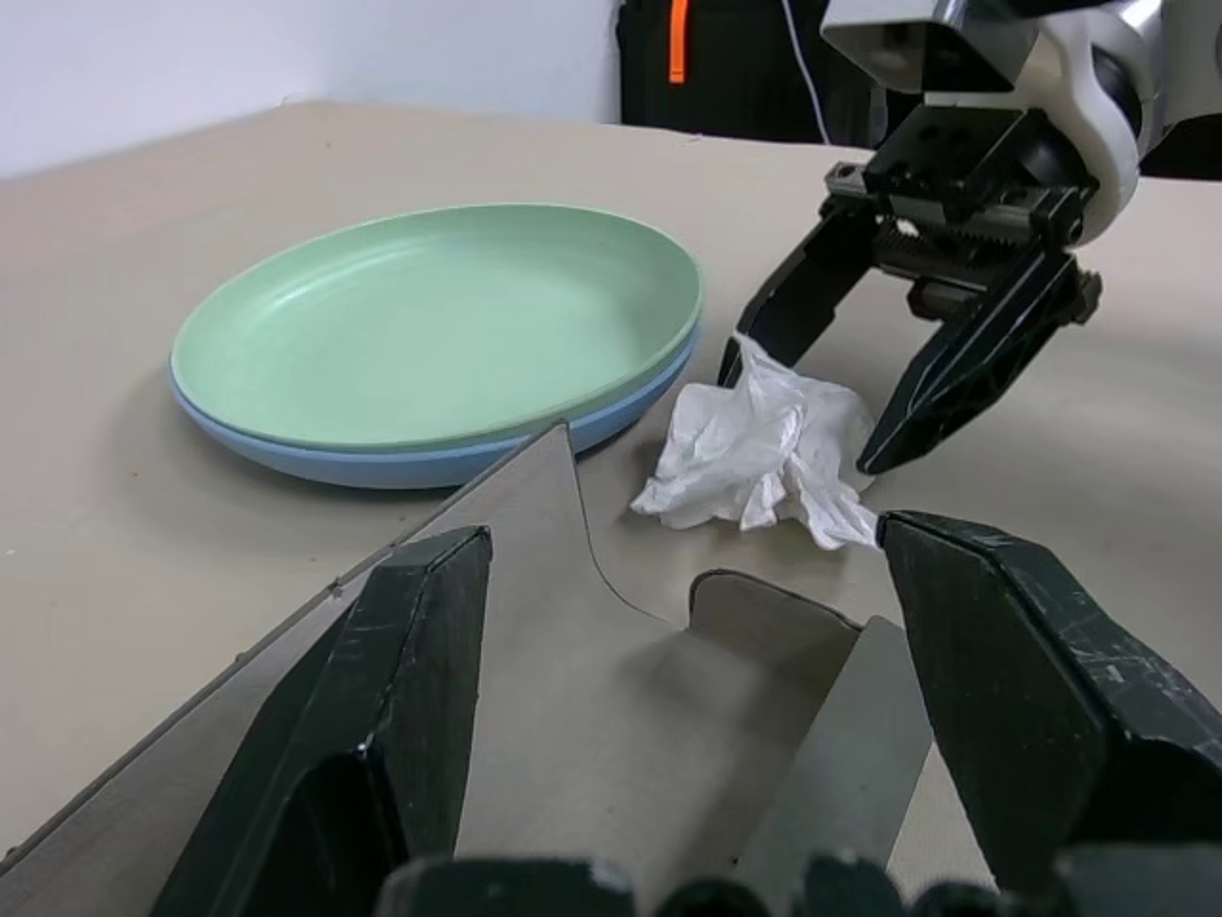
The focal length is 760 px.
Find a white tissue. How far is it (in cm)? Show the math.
Position in the image: (760, 453)
Edge pixels: (672, 416), (858, 497)
Apparent size = √((858 - 672)² + (497 - 416)²) = 203 px
True size ≈ 5.7 cm
Depth = focal length · true size / apparent size = 760 · 5.7 / 203 = 21.3 cm
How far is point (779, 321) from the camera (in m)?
0.244
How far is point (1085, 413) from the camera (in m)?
0.261
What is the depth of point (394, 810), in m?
0.063
